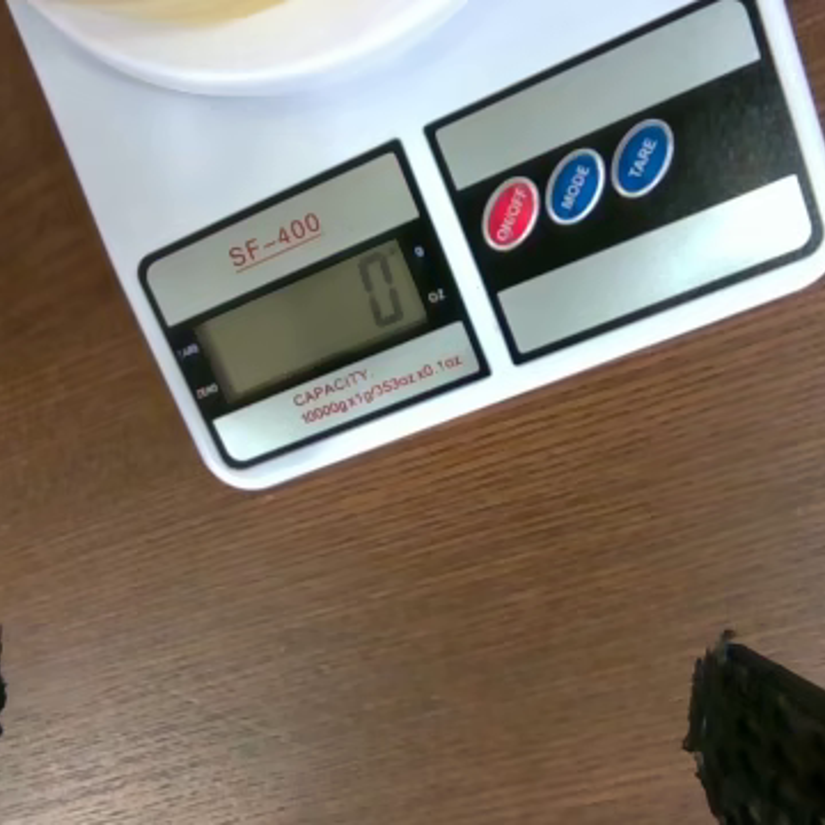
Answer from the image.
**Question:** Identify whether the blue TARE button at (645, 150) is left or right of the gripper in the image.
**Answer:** Right

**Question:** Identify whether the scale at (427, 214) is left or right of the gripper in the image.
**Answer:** Right

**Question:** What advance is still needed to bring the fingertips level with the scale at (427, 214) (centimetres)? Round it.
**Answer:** Roughly 10 cm

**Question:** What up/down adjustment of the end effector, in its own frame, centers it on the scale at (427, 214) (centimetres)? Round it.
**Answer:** Up by 4 cm

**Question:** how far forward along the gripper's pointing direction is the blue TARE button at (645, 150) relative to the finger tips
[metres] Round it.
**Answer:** Roughly 0.09 m

